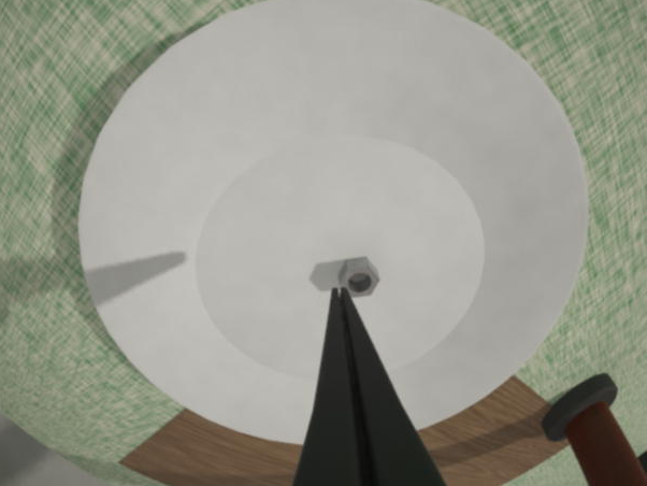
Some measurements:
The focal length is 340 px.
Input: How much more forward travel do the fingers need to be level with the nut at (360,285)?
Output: 39 mm.
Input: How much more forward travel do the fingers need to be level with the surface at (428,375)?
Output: 35 mm.
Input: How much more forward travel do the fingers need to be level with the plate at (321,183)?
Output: 44 mm.
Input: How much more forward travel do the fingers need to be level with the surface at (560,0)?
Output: 50 mm.
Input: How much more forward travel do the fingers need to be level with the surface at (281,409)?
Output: 32 mm.
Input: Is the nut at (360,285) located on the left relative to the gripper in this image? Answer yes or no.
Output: No.
